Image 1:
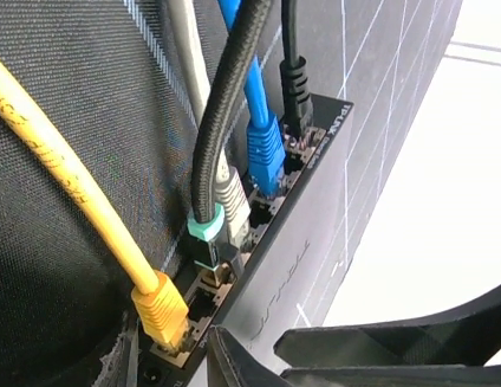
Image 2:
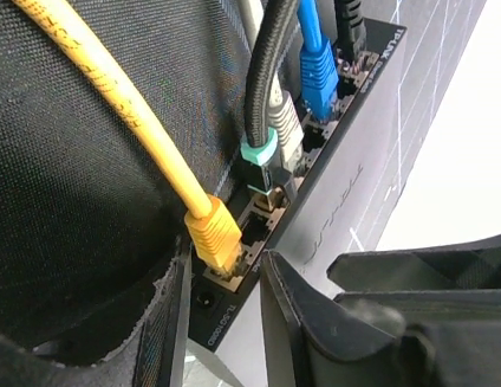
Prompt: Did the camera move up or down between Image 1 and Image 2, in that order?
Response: down

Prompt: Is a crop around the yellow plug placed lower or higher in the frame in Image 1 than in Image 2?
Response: lower

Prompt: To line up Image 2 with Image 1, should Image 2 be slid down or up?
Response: down

